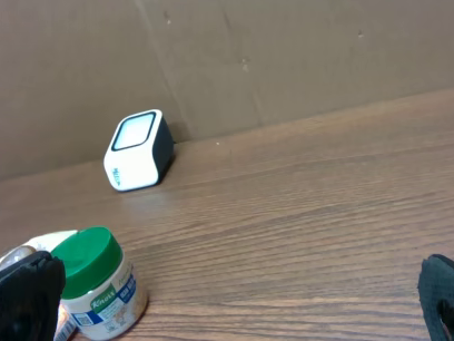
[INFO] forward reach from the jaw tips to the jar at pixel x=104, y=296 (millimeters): 150
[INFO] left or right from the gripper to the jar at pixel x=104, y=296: left
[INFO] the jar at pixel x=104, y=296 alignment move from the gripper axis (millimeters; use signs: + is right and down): -124, 179
